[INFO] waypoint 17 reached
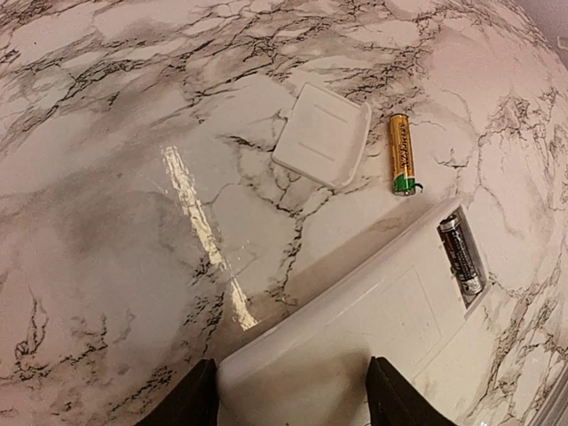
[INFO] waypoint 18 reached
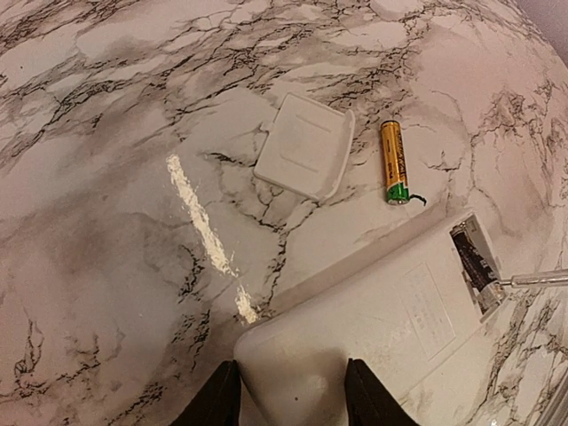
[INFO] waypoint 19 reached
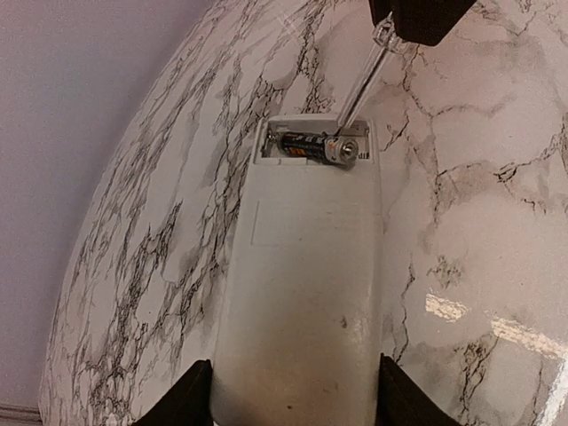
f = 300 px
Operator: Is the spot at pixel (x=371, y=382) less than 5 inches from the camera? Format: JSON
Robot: {"answer": true}
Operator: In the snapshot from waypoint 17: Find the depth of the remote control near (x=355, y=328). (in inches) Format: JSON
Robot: {"answer_in": 3.9}
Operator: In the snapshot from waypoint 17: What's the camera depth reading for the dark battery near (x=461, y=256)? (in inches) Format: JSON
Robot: {"answer_in": 4.9}
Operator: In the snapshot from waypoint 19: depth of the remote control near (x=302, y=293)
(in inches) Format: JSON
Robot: {"answer_in": 3.6}
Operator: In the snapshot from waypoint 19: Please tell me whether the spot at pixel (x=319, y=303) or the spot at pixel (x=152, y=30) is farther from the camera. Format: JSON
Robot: {"answer": "spot at pixel (x=152, y=30)"}
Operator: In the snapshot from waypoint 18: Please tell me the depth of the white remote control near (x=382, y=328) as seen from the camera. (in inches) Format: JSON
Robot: {"answer_in": 4.0}
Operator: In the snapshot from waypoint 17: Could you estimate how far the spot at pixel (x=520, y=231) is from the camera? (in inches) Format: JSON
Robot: {"answer_in": 6.4}
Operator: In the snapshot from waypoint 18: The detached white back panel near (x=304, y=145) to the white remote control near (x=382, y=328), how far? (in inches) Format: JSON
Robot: {"answer_in": 3.3}
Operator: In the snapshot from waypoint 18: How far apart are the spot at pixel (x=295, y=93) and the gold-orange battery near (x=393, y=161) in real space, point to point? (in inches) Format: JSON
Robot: {"answer_in": 2.3}
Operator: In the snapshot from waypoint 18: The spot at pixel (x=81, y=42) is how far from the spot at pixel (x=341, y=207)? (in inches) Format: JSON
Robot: {"answer_in": 6.7}
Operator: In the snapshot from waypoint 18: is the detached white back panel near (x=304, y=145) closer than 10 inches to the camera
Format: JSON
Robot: {"answer": true}
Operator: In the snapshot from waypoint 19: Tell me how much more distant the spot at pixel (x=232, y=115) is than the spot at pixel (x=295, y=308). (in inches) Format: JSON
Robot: {"answer_in": 7.4}
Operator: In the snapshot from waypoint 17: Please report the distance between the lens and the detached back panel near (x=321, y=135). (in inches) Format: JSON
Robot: {"answer_in": 5.2}
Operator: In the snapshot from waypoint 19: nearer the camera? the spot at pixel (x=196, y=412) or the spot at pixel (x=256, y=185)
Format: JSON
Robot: {"answer": "spot at pixel (x=196, y=412)"}
